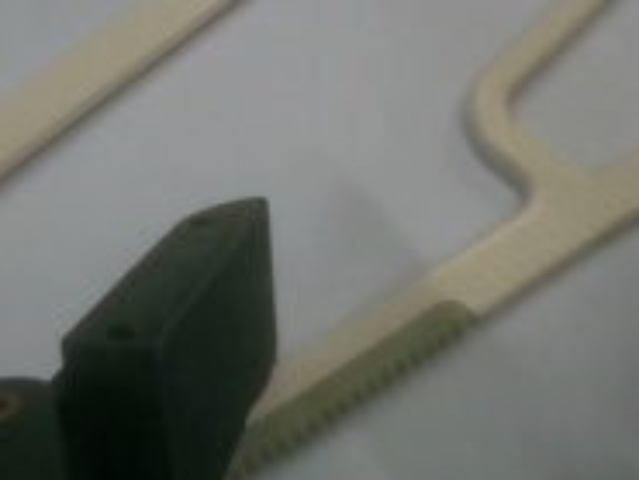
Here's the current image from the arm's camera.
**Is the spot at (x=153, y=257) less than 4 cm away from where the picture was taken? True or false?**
false

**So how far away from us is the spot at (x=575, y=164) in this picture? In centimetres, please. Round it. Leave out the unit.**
13

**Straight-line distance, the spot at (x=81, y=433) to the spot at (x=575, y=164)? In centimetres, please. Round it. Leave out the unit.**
9

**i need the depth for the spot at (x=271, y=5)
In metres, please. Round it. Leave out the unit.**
0.14

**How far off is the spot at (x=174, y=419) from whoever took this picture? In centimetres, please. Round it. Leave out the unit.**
7

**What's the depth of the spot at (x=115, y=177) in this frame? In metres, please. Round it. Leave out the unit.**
0.14

